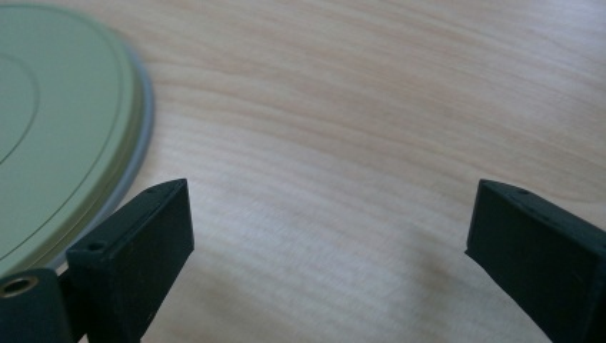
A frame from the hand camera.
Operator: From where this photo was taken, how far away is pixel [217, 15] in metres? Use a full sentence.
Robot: The z-distance from the camera to pixel [217, 15] is 0.178 m.
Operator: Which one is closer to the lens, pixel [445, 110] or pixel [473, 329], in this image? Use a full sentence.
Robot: The nearer to the camera, of pixel [445, 110] and pixel [473, 329], is pixel [473, 329].
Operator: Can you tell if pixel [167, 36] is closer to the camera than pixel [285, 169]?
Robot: no
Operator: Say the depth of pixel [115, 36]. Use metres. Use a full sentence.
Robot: The camera's distance to pixel [115, 36] comes out to 0.158 m.
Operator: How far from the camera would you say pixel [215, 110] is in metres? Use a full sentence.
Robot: Relative to the camera, pixel [215, 110] sits at a depth of 0.146 m.
